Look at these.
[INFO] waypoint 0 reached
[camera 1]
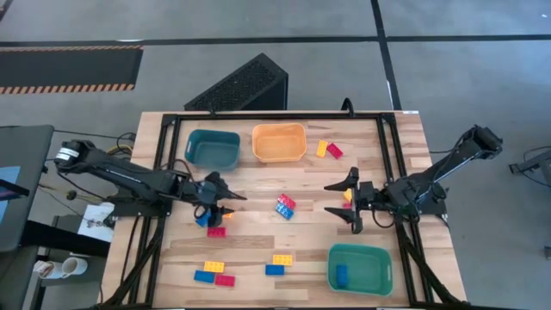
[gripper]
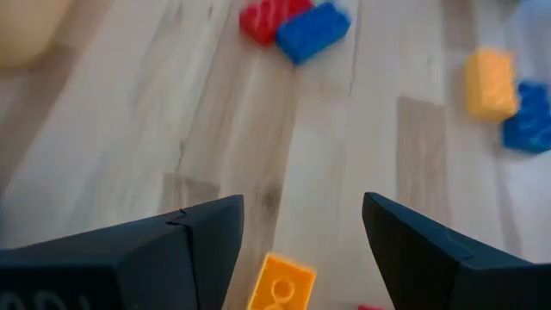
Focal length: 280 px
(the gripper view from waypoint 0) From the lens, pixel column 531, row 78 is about 28.2 centimetres away.
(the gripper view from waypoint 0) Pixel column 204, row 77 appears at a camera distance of 22.6 centimetres.
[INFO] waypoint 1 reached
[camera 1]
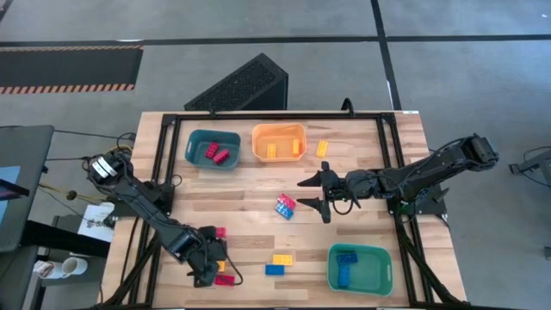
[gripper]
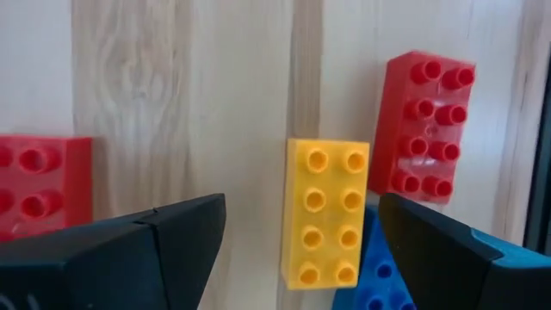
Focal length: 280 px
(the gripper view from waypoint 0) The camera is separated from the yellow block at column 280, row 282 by 16.0 centimetres.
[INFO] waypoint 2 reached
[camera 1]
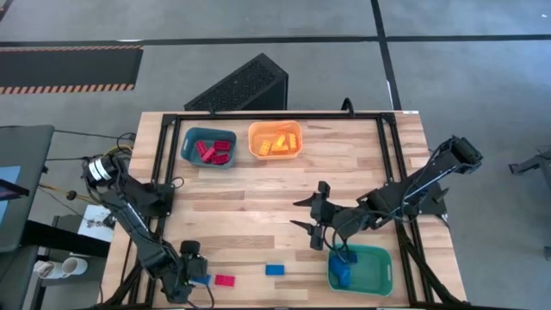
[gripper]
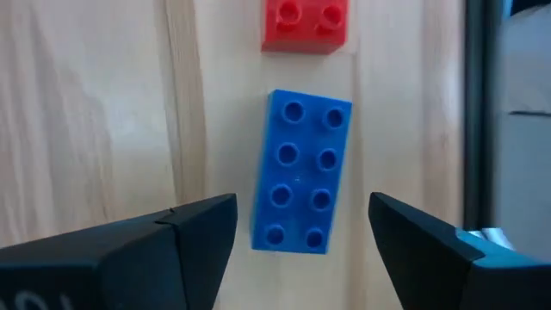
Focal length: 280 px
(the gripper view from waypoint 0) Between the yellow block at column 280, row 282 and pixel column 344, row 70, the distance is 18.5 centimetres.
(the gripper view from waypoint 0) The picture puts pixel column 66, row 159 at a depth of 18.6 centimetres.
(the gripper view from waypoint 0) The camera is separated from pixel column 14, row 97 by 19.7 centimetres.
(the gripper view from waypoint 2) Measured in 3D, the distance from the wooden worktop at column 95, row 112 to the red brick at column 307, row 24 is 8.9 centimetres.
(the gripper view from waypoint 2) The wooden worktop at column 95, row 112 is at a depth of 11.0 centimetres.
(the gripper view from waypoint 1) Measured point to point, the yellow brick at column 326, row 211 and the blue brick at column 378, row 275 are 4.0 centimetres apart.
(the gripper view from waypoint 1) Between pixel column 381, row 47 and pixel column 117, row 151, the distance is 12.7 centimetres.
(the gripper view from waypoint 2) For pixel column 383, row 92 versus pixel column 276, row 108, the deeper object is pixel column 383, row 92.
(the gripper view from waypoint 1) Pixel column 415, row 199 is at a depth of 12.0 centimetres.
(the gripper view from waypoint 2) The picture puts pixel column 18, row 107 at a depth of 10.6 centimetres.
